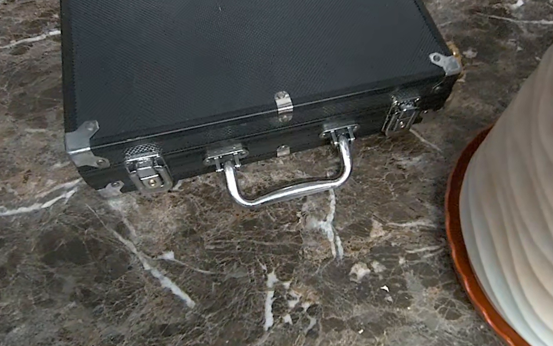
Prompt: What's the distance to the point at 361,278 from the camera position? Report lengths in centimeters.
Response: 28.9

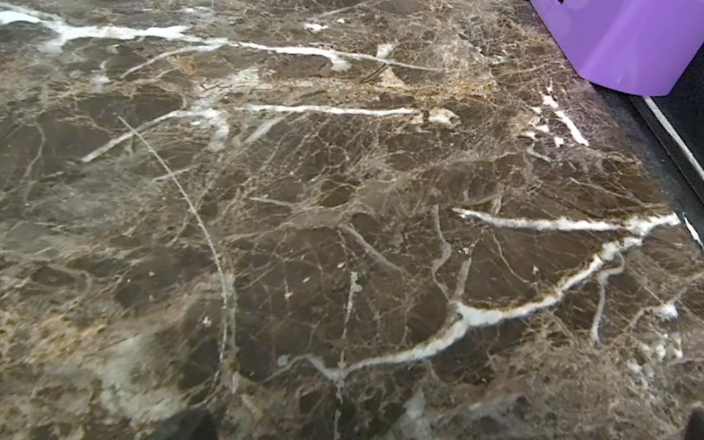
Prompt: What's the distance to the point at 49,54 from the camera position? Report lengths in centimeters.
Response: 24.5

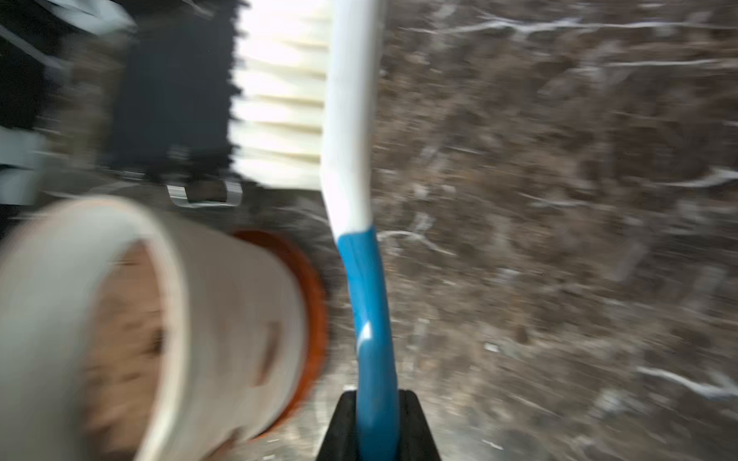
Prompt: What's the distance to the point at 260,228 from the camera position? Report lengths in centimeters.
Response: 36.5

